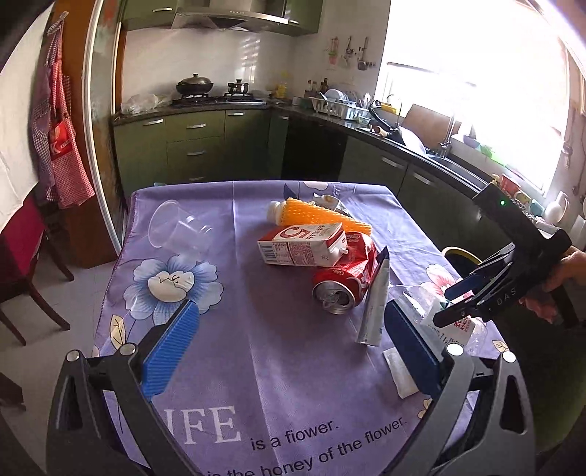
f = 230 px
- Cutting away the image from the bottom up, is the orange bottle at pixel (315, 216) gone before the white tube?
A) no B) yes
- A)
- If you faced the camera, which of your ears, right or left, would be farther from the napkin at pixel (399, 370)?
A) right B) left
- A)
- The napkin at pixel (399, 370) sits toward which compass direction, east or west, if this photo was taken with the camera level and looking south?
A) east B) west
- B)
